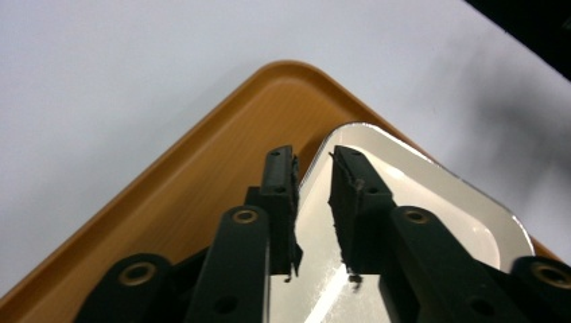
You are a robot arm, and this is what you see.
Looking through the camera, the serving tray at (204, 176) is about 0.163 m away.
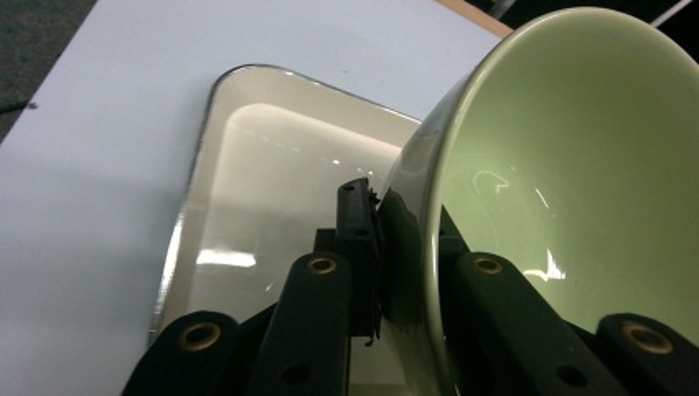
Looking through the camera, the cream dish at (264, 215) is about 0.145 m away.
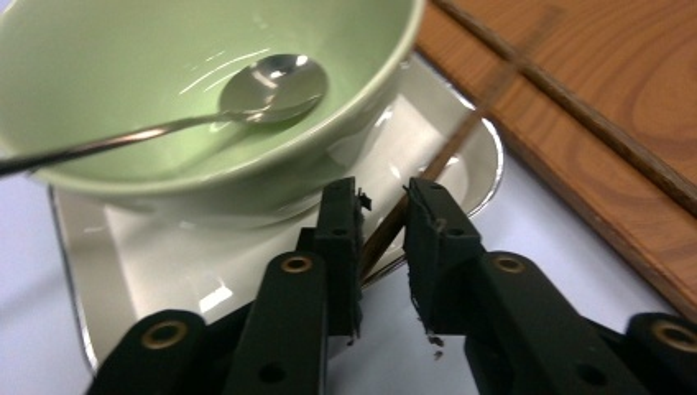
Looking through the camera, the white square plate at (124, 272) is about 0.134 m away.
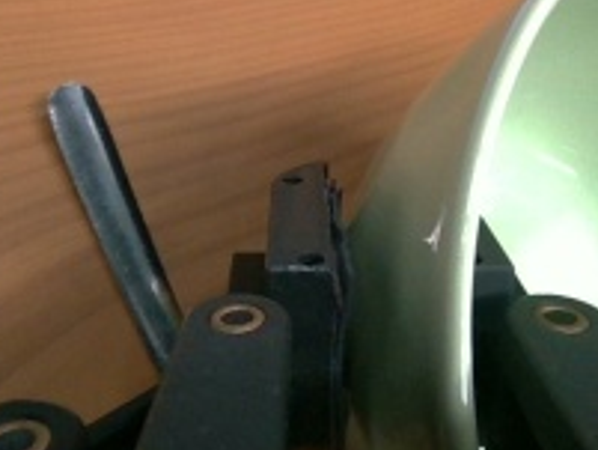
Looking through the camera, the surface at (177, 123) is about 0.138 m away.
